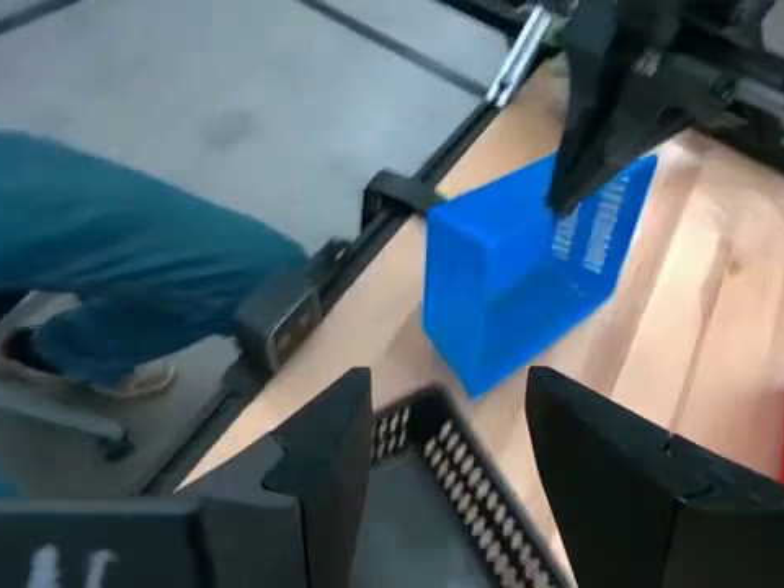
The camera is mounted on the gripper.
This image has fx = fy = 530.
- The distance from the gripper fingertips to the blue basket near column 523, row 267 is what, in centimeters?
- 26.3 centimetres
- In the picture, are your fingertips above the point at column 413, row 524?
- yes
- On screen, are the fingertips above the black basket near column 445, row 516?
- yes
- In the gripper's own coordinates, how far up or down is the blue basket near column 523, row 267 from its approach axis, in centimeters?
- down: 5.1 centimetres
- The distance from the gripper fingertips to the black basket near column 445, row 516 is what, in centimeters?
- 20.5 centimetres
